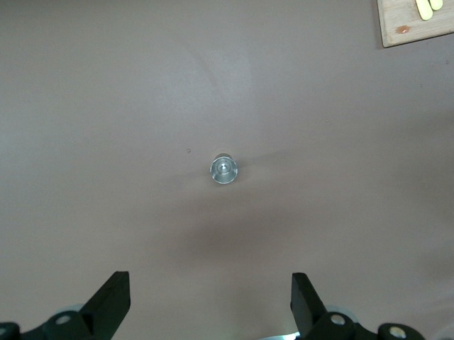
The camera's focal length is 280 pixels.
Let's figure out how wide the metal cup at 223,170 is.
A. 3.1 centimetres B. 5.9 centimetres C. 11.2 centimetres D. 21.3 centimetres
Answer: B. 5.9 centimetres
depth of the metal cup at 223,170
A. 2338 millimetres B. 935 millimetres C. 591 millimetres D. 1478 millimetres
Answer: C. 591 millimetres
